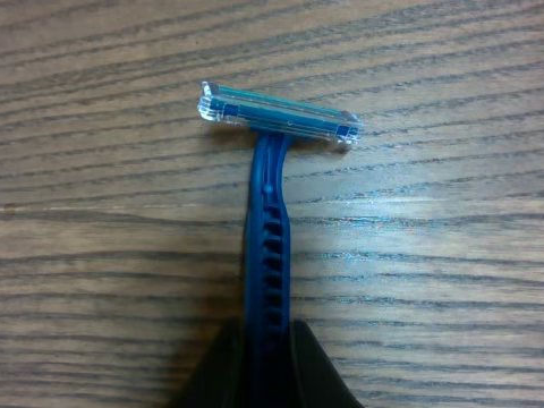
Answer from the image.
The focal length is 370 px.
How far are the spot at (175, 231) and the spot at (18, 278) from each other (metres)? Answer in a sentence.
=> The direct distance between the spot at (175, 231) and the spot at (18, 278) works out to 0.046 m.
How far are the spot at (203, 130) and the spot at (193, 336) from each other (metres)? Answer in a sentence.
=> The direct distance between the spot at (203, 130) and the spot at (193, 336) works out to 0.058 m.
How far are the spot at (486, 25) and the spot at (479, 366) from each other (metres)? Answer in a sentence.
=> The direct distance between the spot at (486, 25) and the spot at (479, 366) works out to 0.101 m.
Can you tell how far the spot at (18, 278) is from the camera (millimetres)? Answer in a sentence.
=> The spot at (18, 278) has a depth from the camera of 103 mm.
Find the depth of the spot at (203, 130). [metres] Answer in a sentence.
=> Relative to the camera, the spot at (203, 130) sits at a depth of 0.109 m.
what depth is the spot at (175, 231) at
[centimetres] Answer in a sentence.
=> Seen from the camera, the spot at (175, 231) lies at a depth of 10.4 cm.
